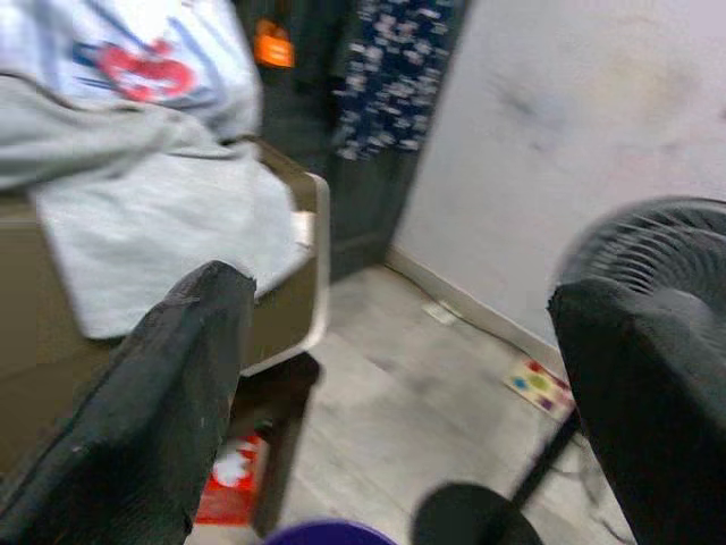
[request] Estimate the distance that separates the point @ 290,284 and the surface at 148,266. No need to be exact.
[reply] 16cm
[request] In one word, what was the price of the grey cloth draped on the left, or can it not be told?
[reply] Unknown
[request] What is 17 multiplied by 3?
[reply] 17 multiplied by 3 is 51.
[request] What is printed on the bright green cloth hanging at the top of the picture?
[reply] The cloth hanging there is not bright green but dark blue, with a white floral-looking pattern.
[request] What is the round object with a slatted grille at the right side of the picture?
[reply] It is an electric fan.
